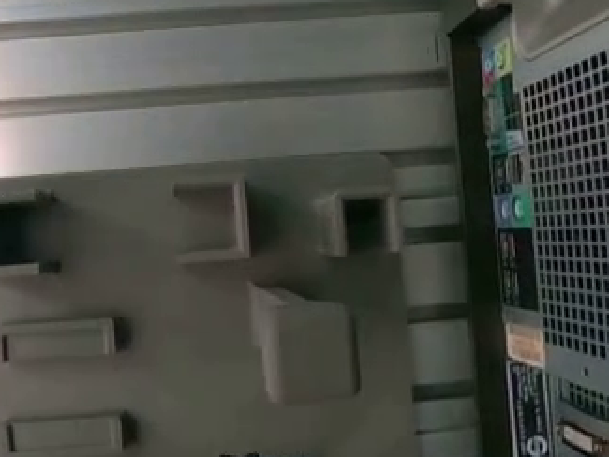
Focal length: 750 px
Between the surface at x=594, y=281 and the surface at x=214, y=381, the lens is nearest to the surface at x=594, y=281.
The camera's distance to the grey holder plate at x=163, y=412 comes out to 35.9 centimeters.
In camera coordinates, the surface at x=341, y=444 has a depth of 37.4 centimeters.
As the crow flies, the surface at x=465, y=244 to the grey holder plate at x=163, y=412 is 16.9 centimeters.
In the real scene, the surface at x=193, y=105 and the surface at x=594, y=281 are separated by 19.9 centimeters, point to point.
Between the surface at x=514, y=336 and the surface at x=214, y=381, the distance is 14.4 centimeters.
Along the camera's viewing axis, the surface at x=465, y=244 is 37.6 centimeters out.
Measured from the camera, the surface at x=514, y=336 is 36.3 centimeters away.
